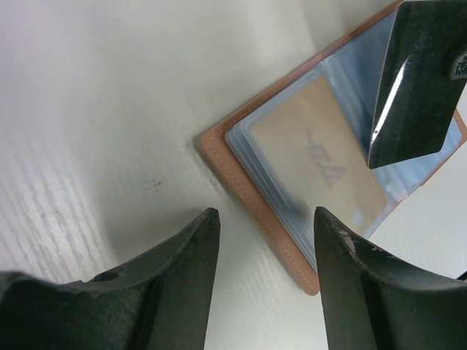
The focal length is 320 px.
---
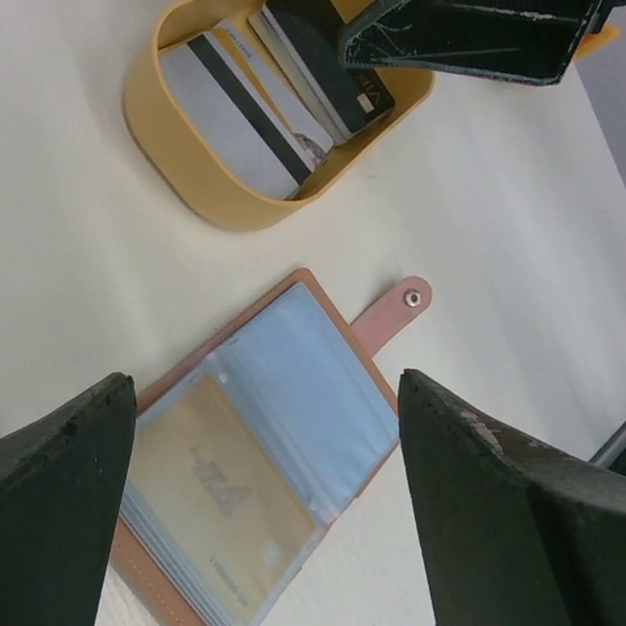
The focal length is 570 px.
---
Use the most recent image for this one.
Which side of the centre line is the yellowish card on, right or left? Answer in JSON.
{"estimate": "left"}

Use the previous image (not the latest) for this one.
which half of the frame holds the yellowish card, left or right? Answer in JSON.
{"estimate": "right"}

